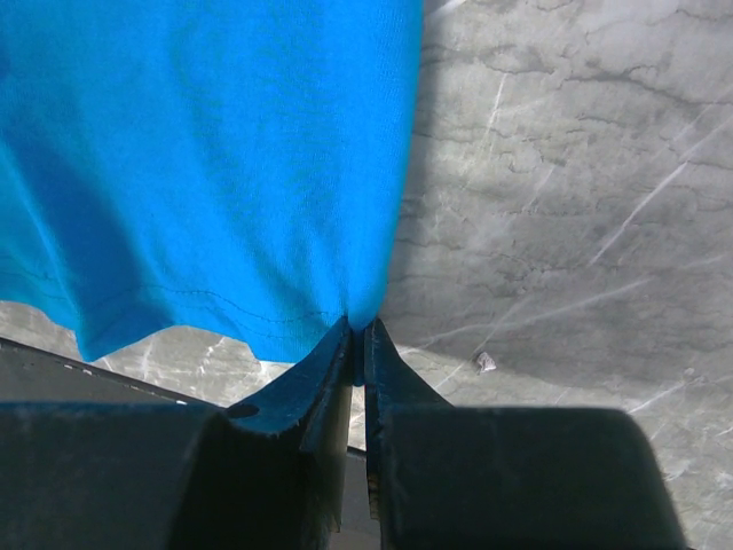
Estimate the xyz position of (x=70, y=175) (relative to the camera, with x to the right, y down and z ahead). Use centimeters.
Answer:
(-9.6, -3.0, 14.0)

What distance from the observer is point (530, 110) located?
0.10 m

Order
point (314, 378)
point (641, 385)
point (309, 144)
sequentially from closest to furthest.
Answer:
point (314, 378), point (309, 144), point (641, 385)

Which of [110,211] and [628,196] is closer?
[628,196]

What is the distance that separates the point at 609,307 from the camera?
0.12 m

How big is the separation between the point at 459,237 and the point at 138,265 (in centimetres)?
11.2

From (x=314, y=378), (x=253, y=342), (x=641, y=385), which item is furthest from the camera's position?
(x=253, y=342)

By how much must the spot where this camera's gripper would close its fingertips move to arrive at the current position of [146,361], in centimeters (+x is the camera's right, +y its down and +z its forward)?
(-9.9, 2.2, 5.4)

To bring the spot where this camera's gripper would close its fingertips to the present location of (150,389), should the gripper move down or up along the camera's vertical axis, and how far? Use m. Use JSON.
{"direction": "down", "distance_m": 0.038}

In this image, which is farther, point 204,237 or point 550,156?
point 204,237

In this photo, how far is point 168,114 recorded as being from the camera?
12.0 cm

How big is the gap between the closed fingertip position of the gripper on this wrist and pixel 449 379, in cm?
3.7

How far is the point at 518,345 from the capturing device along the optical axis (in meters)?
0.14

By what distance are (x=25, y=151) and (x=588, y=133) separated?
158 millimetres

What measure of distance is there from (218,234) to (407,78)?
0.07 m

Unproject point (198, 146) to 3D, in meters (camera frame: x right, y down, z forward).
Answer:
(-0.048, -0.035, 0.122)

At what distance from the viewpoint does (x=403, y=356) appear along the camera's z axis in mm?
156

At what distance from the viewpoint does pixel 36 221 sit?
0.481 feet

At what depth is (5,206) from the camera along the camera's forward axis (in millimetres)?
156

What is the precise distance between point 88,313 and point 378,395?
5.19 inches

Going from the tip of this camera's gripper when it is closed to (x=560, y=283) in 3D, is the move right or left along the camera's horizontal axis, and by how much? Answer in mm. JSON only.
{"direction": "right", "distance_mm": 56}

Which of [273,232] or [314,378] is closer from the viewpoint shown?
[314,378]

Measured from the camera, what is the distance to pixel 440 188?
11.6cm

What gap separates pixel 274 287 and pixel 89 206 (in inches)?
2.60

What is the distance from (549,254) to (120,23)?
0.12 m

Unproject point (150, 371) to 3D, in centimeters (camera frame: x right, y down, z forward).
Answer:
(-10.4, 4.6, 20.7)

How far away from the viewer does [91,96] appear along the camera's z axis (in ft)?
0.40
